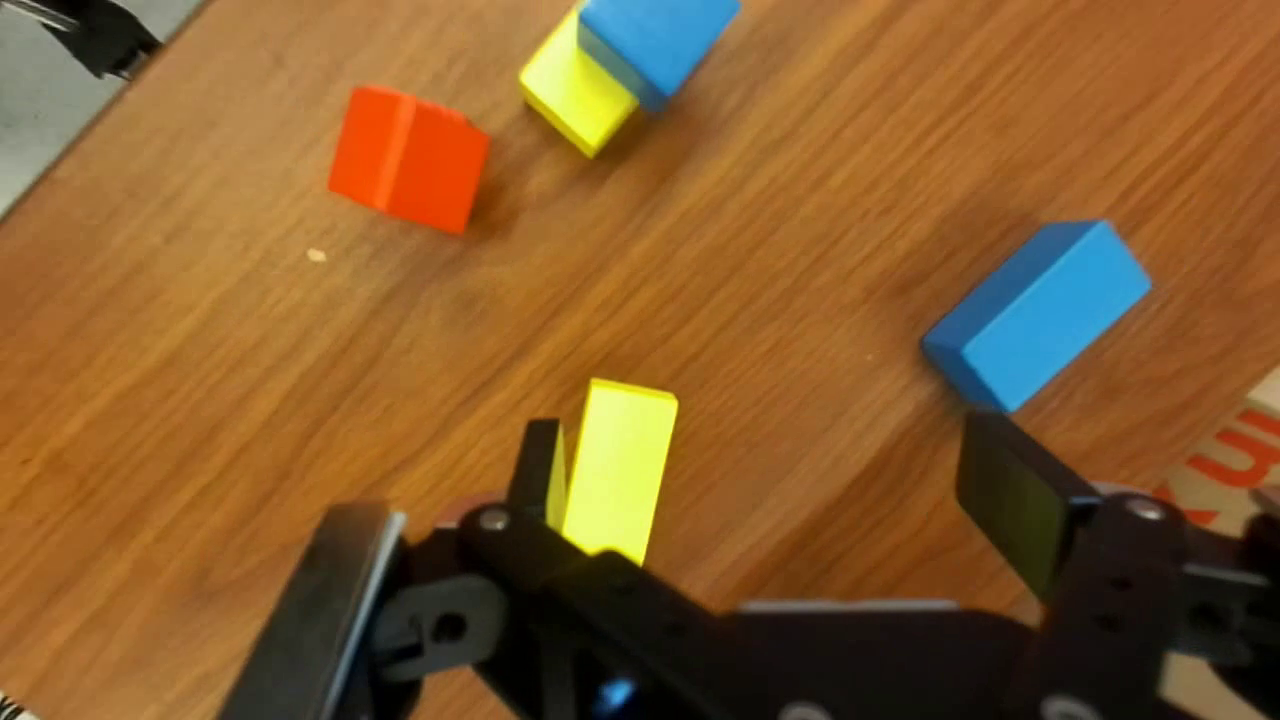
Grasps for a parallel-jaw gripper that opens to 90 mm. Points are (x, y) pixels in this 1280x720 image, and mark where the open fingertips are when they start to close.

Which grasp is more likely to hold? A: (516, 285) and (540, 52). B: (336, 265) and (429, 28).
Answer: B

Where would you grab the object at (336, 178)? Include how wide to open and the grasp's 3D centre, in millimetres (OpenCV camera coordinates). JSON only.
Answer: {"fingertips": [[317, 127], [520, 196]], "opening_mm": 59, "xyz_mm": [-63, -58, 211]}

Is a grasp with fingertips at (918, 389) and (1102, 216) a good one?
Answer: Yes

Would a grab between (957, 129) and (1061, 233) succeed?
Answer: No

